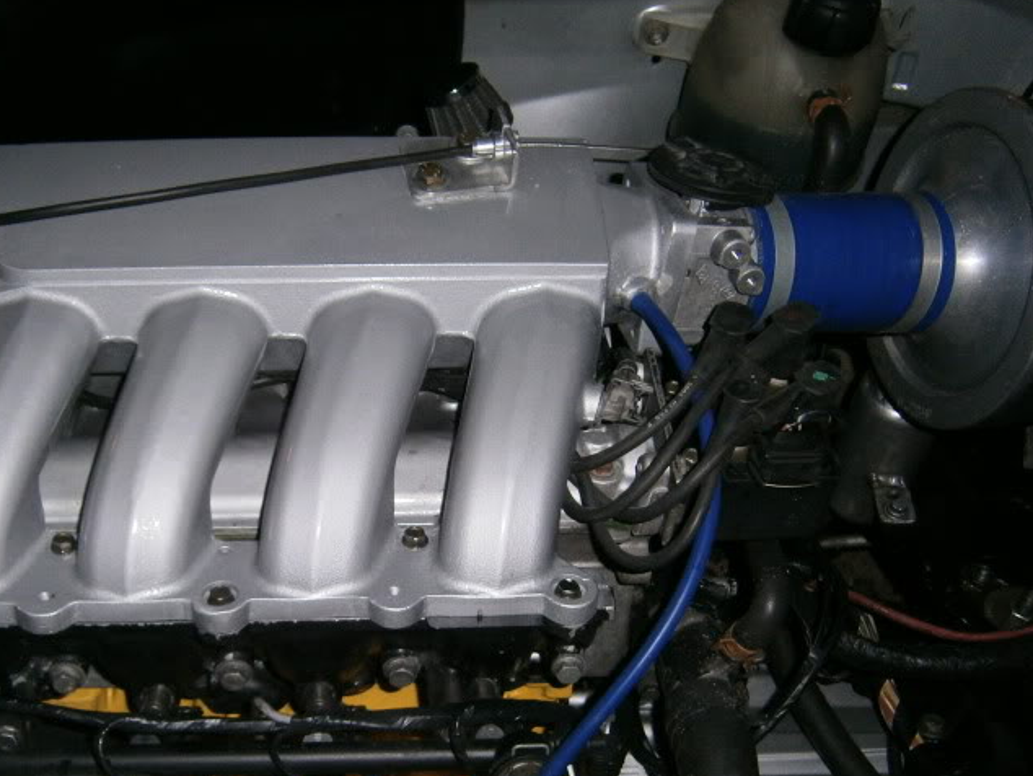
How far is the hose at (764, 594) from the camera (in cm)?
72.5
